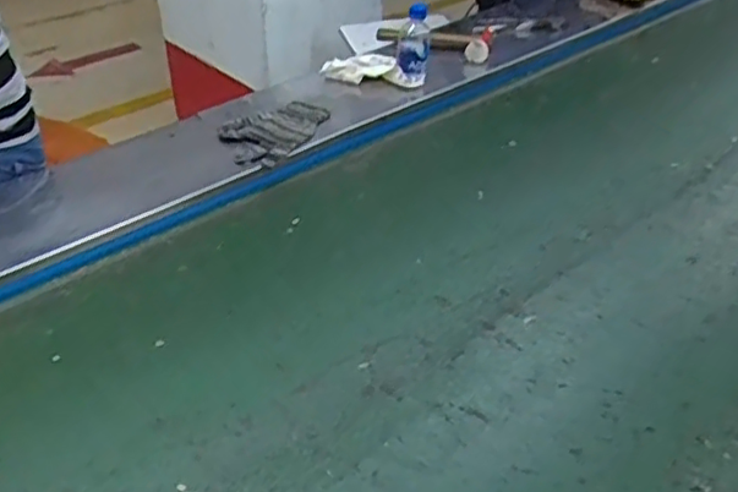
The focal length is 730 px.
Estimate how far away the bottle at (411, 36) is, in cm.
130.4
